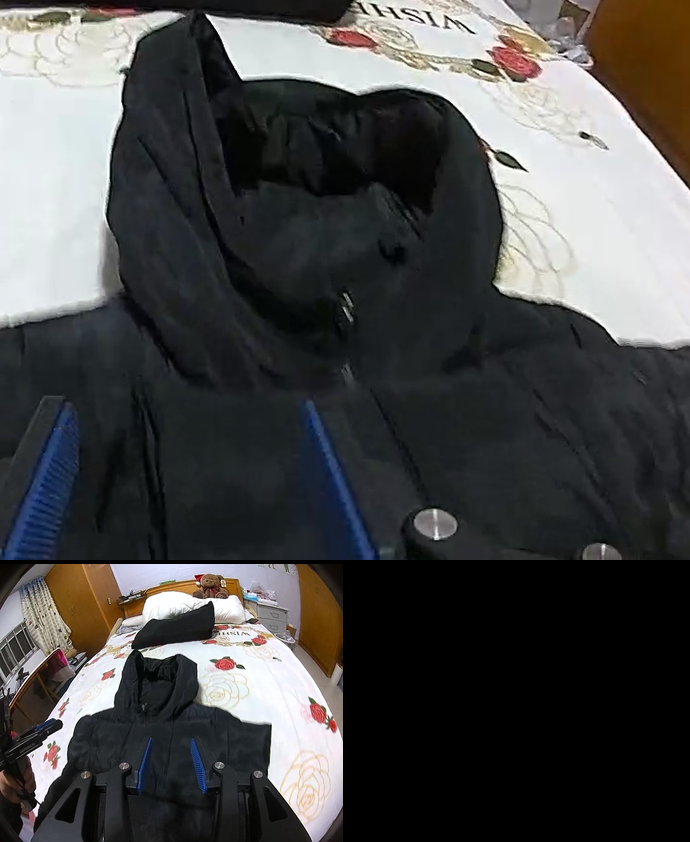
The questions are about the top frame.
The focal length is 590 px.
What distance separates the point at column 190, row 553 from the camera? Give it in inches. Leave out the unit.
8.0
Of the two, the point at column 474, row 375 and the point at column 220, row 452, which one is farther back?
point at column 474, row 375
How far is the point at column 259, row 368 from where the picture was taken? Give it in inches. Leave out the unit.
11.8
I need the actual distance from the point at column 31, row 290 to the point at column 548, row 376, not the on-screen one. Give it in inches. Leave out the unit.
13.1
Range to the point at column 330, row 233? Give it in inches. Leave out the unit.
14.9
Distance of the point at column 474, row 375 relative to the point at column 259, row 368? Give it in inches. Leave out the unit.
5.0
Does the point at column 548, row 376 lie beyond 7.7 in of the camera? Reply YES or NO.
YES.
